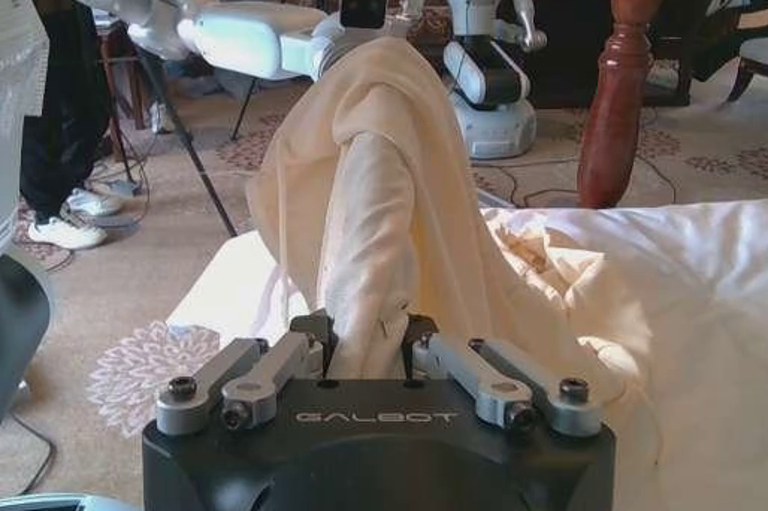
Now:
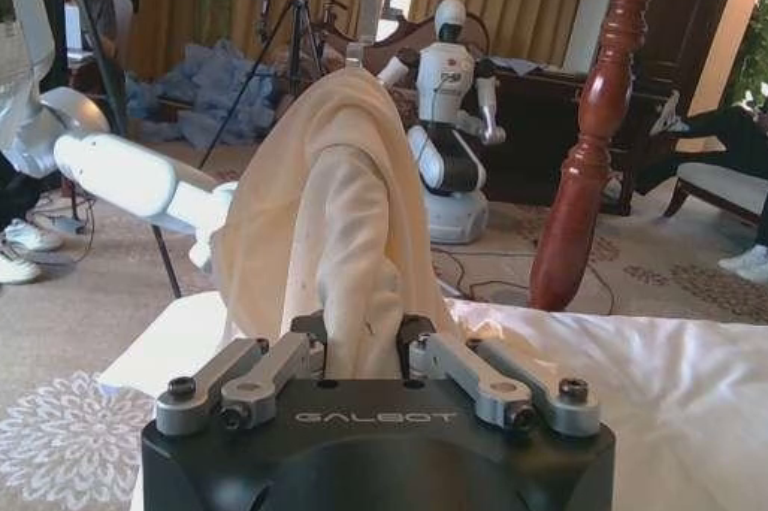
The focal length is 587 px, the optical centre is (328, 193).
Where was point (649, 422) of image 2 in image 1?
[702, 303]
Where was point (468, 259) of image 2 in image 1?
[520, 171]
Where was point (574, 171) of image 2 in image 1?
[612, 63]
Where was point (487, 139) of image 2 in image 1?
[528, 46]
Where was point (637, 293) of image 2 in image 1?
[701, 183]
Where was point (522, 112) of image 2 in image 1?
[561, 12]
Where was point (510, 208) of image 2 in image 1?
[559, 114]
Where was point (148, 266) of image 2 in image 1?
[205, 217]
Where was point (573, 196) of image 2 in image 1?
[612, 89]
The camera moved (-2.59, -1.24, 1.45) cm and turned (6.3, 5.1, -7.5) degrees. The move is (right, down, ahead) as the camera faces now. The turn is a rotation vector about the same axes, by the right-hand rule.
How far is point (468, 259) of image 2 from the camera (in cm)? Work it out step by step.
Match in image 1: (520, 171)
Lens distortion: small
Without the rotation = (520, 171) rotated by (-6.3, -5.1, 7.5) degrees = (461, 257)
Disparity in x = 461 − 468 = -7 px, too small to triangulate
Depth ≈ 275.6 cm
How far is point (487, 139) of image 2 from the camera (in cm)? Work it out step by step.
Match in image 1: (528, 46)
Lens distortion: small
Without the rotation = (528, 46) rotated by (-6.3, -5.1, 7.5) degrees = (481, 138)
Disparity in x = 481 − 487 = -6 px, too small to triangulate
Depth ≈ 303.8 cm
